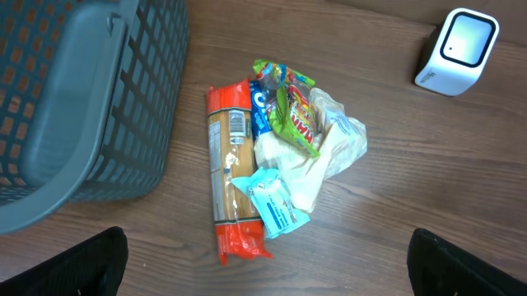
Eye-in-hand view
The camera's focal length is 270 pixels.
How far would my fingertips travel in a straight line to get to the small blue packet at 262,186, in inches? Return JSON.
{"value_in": 11.8}
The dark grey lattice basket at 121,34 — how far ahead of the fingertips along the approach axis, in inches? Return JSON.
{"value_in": 7.0}
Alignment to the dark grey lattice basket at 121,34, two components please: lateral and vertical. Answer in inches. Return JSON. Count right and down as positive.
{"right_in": -4.8, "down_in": -2.4}
